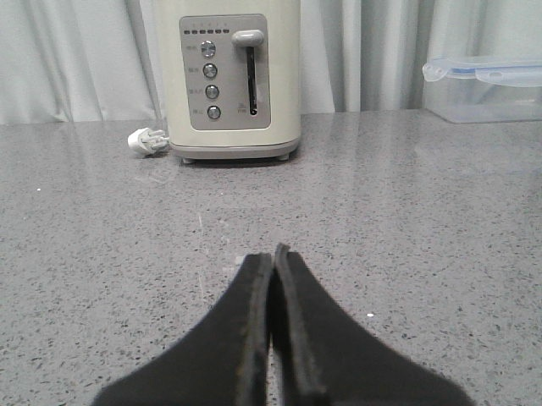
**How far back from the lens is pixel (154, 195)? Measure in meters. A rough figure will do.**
0.39

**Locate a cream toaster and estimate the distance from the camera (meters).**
(235, 80), 0.41 m

